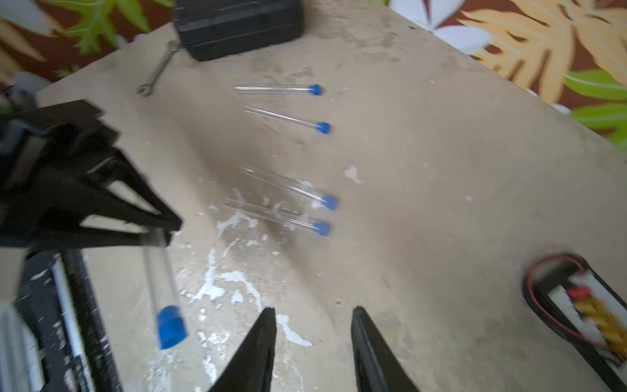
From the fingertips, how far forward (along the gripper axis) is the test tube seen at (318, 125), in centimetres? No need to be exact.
It's 31 cm.
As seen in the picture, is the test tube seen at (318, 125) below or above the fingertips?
The test tube seen at (318, 125) appears above the fingertips in the picture.
